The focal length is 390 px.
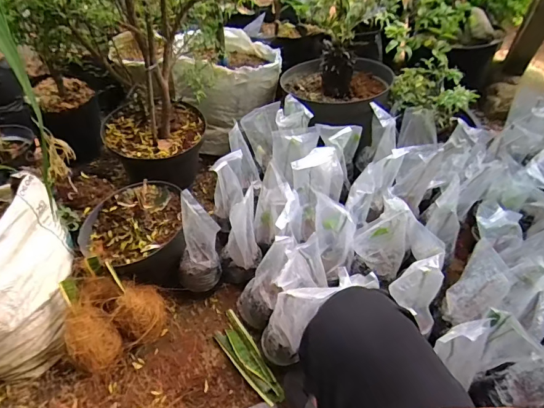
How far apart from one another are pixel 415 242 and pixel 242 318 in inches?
15.44

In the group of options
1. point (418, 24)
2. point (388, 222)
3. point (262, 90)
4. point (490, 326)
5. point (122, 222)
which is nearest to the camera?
point (490, 326)

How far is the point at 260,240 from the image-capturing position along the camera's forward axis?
868 mm

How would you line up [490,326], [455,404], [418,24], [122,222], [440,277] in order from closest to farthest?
1. [455,404]
2. [490,326]
3. [440,277]
4. [122,222]
5. [418,24]

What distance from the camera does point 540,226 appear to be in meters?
0.921

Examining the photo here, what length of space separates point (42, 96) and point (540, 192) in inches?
52.82

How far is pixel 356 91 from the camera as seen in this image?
1174mm

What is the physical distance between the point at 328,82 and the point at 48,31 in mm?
765

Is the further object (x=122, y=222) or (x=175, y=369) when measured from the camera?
(x=122, y=222)

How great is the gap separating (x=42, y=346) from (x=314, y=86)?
101.3 cm

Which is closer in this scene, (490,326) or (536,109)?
(490,326)

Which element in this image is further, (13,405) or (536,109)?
(536,109)

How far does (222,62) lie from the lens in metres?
1.216

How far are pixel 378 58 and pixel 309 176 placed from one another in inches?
31.09

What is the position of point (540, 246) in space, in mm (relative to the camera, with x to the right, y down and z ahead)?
(532, 85, 764)

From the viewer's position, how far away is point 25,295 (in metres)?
0.710

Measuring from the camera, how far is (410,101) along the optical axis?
3.514 ft

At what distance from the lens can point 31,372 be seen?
737 mm

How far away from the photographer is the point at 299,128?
101.4 centimetres

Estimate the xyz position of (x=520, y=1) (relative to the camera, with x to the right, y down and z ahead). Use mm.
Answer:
(968, -791, 1504)

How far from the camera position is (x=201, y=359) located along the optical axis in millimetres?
777

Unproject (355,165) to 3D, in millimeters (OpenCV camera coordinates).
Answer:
(245, -113, 1134)

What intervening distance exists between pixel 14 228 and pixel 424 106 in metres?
1.008
